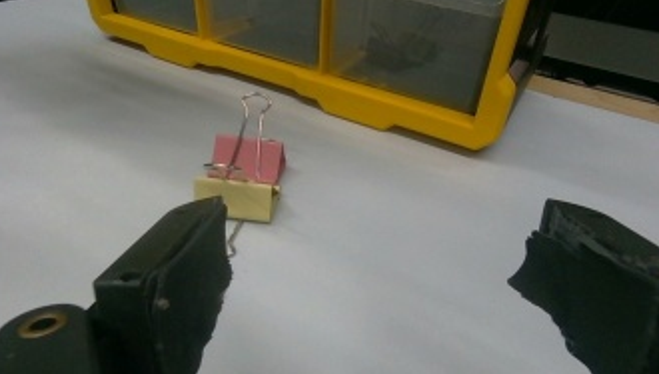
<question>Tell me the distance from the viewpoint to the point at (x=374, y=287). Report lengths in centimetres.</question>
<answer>~20.2 cm.</answer>
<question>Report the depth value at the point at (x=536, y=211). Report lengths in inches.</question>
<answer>~9.9 in.</answer>
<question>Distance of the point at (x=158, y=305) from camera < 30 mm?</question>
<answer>No.</answer>
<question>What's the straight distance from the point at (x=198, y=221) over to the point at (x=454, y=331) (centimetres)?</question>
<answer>~13.8 cm.</answer>
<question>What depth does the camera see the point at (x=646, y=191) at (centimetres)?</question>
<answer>~27.0 cm.</answer>
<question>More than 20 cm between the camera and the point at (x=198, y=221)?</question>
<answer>No.</answer>
